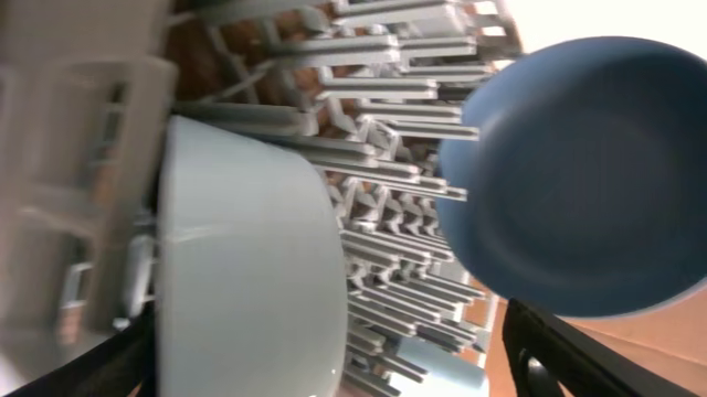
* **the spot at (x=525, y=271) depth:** 0.284 meters.
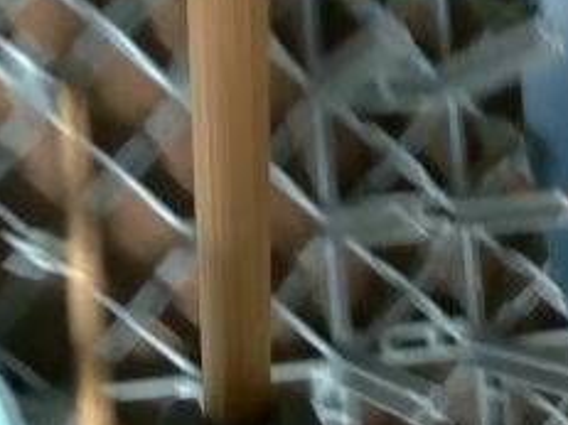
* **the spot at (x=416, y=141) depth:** 0.314 meters.
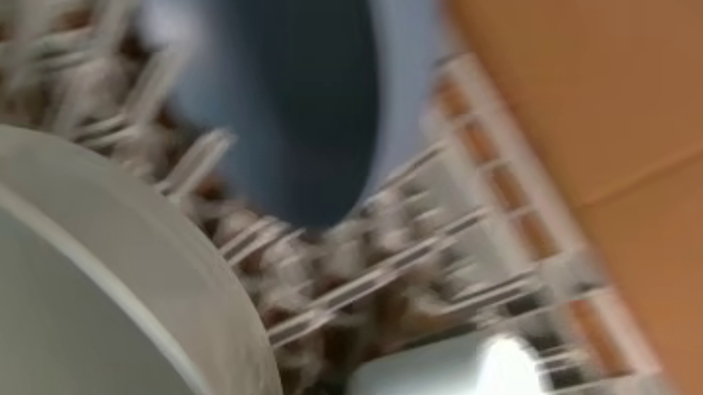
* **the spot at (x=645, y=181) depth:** 0.608 meters.
